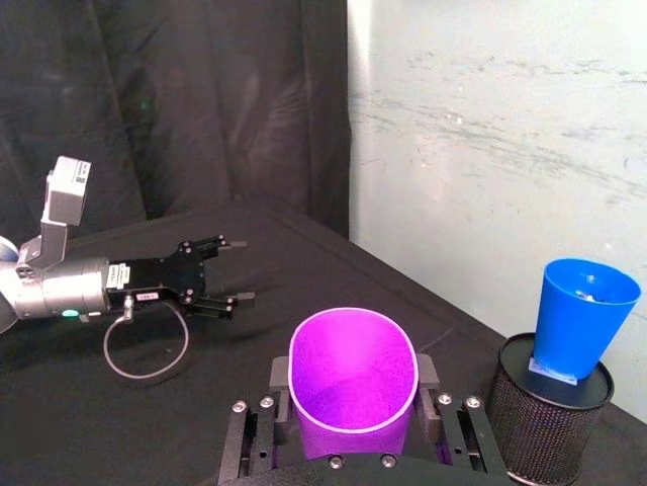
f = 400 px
Between the blue cup at <580, 313> and the purple cup at <355, 375>, the one closer to the camera is the purple cup.
The segment joining the blue cup at <580, 313> and the purple cup at <355, 375> has a length of 19.9 centimeters.
At its longest, the blue cup at <580, 313> measures roughly 9.8 centimeters.
